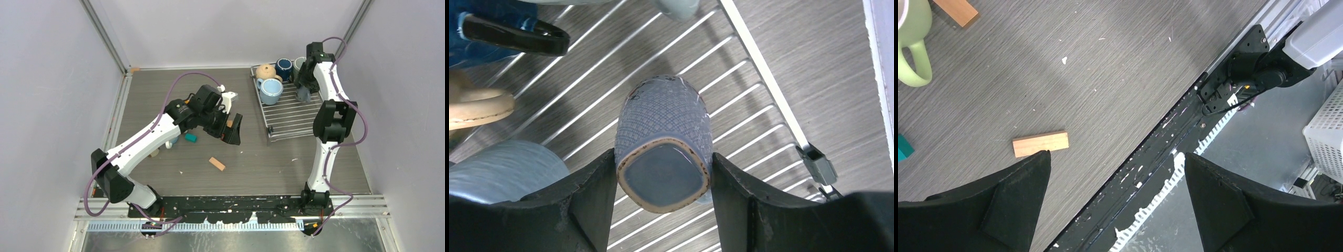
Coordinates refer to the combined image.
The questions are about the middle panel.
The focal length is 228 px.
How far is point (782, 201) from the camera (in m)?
0.067
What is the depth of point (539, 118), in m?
0.250
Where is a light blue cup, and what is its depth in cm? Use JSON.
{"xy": [501, 170], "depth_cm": 15.9}
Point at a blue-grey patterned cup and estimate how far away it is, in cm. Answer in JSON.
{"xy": [664, 131], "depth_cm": 11.3}
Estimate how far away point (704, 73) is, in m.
0.236
